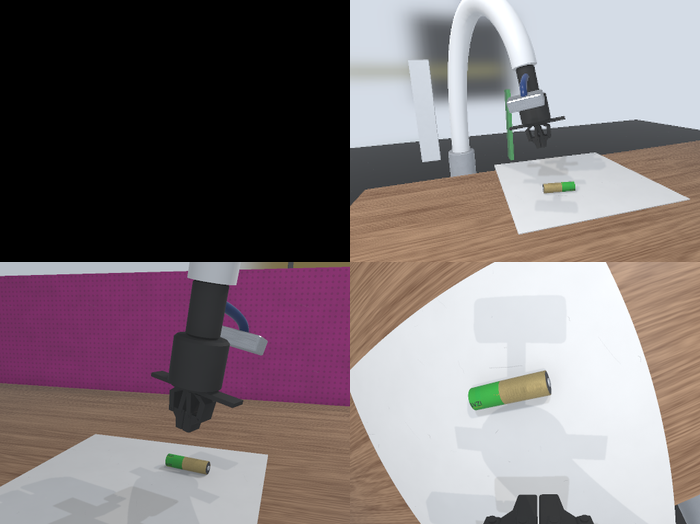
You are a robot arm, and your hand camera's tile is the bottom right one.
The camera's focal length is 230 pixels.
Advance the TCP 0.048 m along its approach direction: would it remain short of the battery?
Yes.
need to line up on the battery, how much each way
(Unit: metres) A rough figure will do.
Left by 0.02 m / up by 0.05 m.
